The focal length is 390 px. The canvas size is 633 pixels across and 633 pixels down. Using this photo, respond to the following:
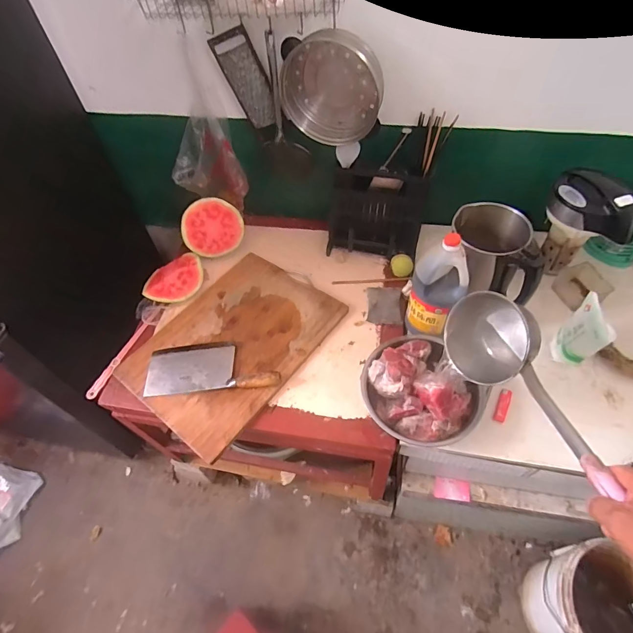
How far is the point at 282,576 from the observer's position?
1.29 meters

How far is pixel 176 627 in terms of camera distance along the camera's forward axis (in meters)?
1.23

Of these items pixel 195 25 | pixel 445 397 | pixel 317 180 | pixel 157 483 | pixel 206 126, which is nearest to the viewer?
pixel 445 397

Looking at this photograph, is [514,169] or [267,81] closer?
[267,81]

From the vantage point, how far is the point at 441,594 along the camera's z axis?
1.25 metres

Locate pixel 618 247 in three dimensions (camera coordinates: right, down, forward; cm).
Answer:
(78.4, -17.9, 101.5)

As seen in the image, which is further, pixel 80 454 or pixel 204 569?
pixel 80 454

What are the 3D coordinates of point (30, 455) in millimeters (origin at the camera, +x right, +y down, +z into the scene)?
(-1176, 570, 1605)

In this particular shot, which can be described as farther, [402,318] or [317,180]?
[317,180]

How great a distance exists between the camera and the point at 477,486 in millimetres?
1046

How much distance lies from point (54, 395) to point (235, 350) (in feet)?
3.45

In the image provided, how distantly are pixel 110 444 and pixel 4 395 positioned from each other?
0.76m

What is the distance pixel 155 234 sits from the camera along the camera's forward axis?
1412 millimetres

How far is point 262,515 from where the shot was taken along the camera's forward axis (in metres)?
1.41

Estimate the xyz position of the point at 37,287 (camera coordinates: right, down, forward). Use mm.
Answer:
(-1064, -111, 1490)

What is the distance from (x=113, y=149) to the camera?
1.17 metres

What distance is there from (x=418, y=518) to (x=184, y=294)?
1085 mm

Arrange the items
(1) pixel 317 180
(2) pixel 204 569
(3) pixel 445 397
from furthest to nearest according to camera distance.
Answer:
(2) pixel 204 569 > (1) pixel 317 180 > (3) pixel 445 397

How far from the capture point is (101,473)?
5.056 ft

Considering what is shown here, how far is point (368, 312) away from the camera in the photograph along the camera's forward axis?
1.02 m

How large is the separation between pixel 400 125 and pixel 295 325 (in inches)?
21.61

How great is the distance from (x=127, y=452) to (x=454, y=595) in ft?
4.19

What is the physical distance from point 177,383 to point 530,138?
1.08 m
